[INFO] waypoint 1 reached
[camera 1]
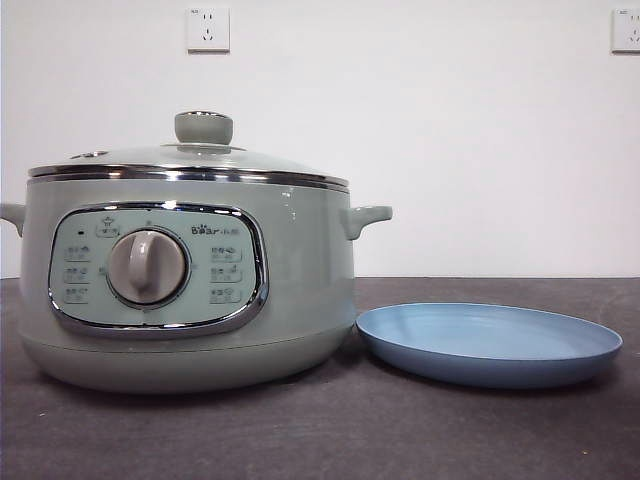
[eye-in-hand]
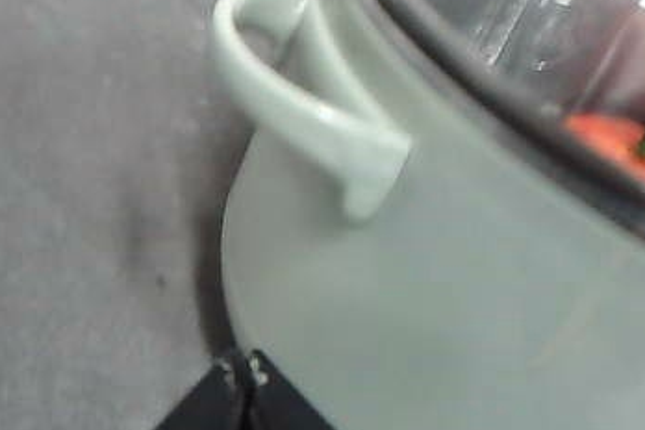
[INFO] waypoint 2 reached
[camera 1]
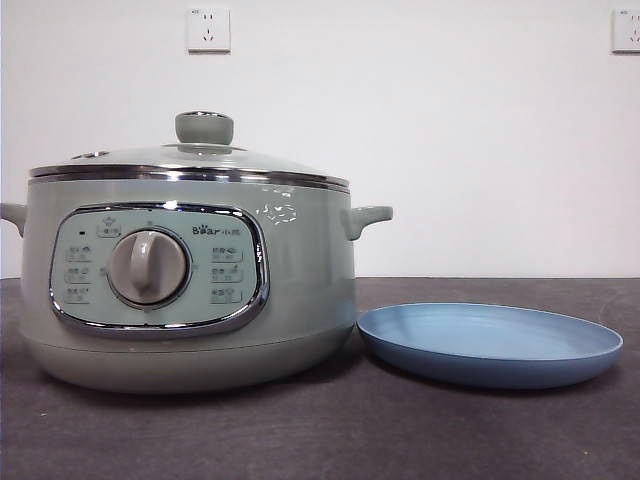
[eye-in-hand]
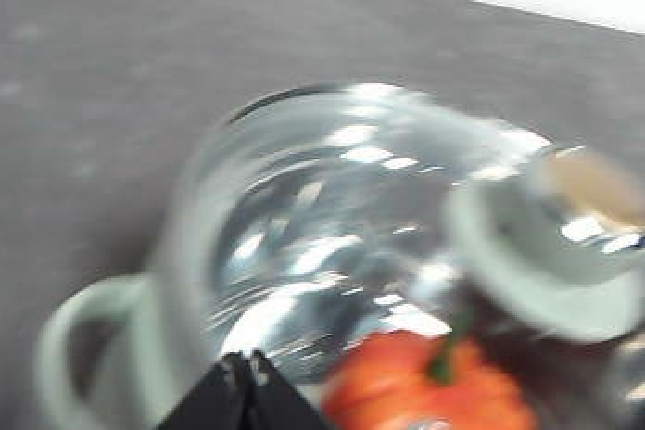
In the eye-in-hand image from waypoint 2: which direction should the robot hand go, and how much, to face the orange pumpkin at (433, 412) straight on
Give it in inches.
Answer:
right 2.6, down 4.0
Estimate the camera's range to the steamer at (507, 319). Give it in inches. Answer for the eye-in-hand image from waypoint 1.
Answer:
7.3
